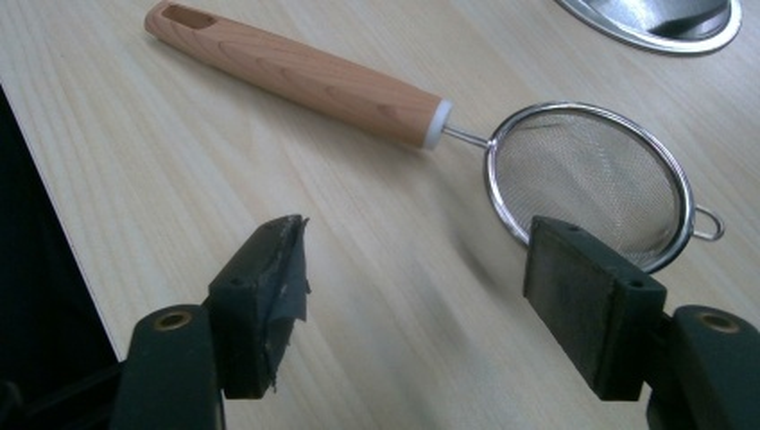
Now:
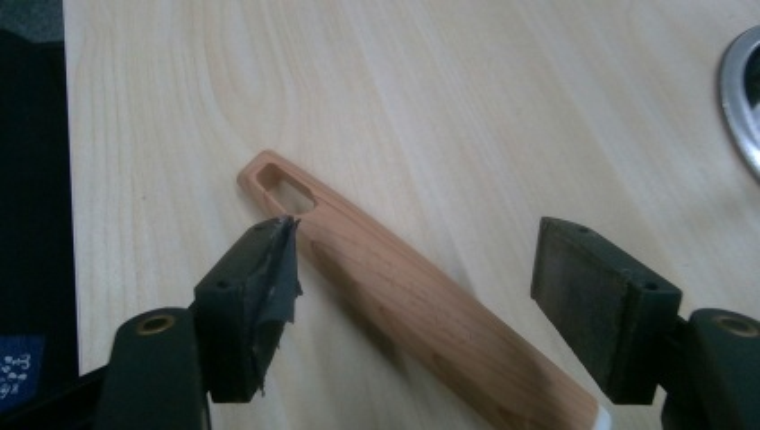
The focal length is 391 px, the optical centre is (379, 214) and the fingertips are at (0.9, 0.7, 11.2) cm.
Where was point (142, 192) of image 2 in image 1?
[59, 52]
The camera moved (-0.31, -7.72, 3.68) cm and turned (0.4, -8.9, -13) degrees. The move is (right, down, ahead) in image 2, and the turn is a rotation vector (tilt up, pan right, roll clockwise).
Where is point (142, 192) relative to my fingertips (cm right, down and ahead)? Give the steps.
Match in image 1: (59, 52)
Lens distortion: small
Without the rotation = (59, 52) rotated by (-0.4, 8.9, 13) degrees = (188, 16)
Shift in y = 16 - 192 = -176 px
Pixels from centre = 16 - 214 = -198 px
Depth = (focal length * move down - pixels from centre * move ahead) / shift = (391 * (-7.72) - (-198) * 3.68) / (-176) = (-3018.52 - (-728.64)) / (-176) = -2289.88 / (-176) = 13.0 cm
Right of the camera = (x - centre x) * depth / focal length = (142 - 379) * 13.0 / 391 = -7.9 cm
Down from the camera = (y - centre y) * depth / focal length = (192 - 214) * 13.0 / 391 = -0.7 cm
Offset = (right, down, depth) - fingertips = (-7.9, -0.7, 13.0) - (0.9, 0.7, 11.2) = (-8.8, -1.4, 1.8) cm
Between the fingers? no
